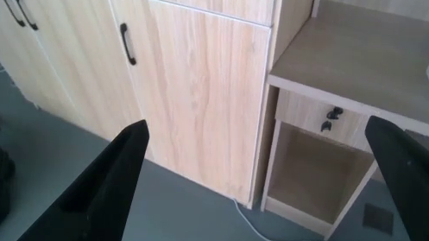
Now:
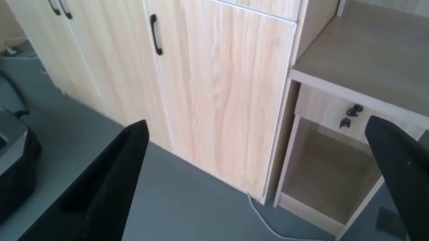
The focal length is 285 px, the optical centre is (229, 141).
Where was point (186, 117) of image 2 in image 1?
[166, 127]
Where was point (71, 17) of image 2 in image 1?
[36, 28]
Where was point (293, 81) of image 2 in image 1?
[271, 86]
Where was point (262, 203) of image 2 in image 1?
[249, 208]
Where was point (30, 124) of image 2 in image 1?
[0, 143]
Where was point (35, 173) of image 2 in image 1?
[9, 193]
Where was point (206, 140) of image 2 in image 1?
[188, 148]
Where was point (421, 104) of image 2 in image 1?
[399, 103]
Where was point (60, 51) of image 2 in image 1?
[29, 64]
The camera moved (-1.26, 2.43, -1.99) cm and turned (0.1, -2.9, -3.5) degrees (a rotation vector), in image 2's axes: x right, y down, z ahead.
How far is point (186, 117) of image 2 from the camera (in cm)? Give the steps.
In image 1: (166, 127)
Lens distortion: small
Corrected for the turn = (166, 127) rotated by (-0.1, 2.9, 3.5) degrees = (182, 124)
Disparity in y = 124 − 117 = 7 px, too small to triangulate
Depth ≈ 102.0 cm
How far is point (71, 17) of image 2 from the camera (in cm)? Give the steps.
In image 1: (36, 28)
Lens distortion: small
Corrected for the turn = (36, 28) rotated by (-0.1, 2.9, 3.5) degrees = (63, 21)
Disparity in x = 63 − 71 = -8 px, too small to triangulate
Depth ≈ 99.5 cm
